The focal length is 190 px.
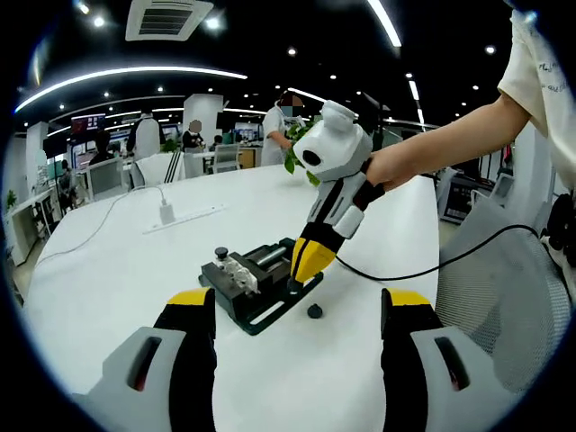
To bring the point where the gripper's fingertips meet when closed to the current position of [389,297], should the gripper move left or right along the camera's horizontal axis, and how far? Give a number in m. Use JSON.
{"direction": "right", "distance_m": 0.048}

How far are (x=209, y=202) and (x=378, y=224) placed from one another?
545mm

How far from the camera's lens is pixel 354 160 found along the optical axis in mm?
186

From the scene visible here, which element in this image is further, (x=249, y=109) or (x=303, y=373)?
(x=249, y=109)

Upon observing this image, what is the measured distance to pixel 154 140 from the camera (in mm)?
1652

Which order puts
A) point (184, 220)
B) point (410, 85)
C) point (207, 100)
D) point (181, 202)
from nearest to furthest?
point (184, 220) → point (181, 202) → point (410, 85) → point (207, 100)

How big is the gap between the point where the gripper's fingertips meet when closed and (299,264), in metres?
0.091

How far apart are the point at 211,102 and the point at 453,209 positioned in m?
6.095

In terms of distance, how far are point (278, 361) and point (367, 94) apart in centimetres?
232.6

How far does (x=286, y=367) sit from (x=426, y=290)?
24.3 cm

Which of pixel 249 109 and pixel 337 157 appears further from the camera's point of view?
pixel 249 109

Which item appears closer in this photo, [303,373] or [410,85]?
[303,373]

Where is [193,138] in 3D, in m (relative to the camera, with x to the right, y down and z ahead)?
(-2.088, -1.474, 3.320)

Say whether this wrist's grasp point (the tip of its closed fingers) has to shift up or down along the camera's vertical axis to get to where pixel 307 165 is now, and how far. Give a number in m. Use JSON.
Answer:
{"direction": "up", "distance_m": 0.112}

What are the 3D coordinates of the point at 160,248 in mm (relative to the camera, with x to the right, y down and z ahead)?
(-283, 82, 324)

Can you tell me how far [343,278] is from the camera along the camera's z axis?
0.284 m

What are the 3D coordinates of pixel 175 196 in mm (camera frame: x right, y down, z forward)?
(-486, -54, 671)

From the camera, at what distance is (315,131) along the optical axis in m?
0.189

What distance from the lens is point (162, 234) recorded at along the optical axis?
382 mm

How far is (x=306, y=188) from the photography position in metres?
0.823

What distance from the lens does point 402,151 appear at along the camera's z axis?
7.61 inches

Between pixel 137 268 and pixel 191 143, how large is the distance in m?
3.854

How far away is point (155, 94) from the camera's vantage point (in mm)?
3464

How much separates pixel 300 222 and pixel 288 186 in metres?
0.382

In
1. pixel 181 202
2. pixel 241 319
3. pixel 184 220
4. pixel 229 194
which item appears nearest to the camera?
pixel 241 319

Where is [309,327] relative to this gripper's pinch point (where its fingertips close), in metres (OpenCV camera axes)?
(0.014, 0.081, 0.081)

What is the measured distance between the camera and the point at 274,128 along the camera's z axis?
147.7 cm
